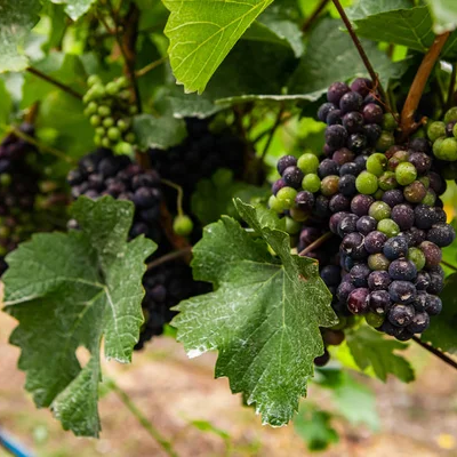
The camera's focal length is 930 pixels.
Hey, which is nearer the camera, the green grape leaf near x=75, y=306 or the grape stem near x=421, y=85?
The grape stem.
Quick one: depth of the ripening grape bunch near x=371, y=213?
Approximately 47.0 centimeters.
Compute the depth of the spot at x=184, y=32 in camera coordinates.
Approximately 48.3 centimeters.
I want to know how far the green grape leaf near x=75, y=306 is from the grape stem near x=421, y=85.
Approximately 26.7 centimeters.
Find the distance between the spot at x=299, y=313 and the camera.
Approximately 49.5 centimeters.
what is distance of the spot at x=264, y=307 to the camera
Approximately 51.3 centimeters.
is the spot at x=430, y=250 further away than 97 centimeters from cam
Yes or no?
No.
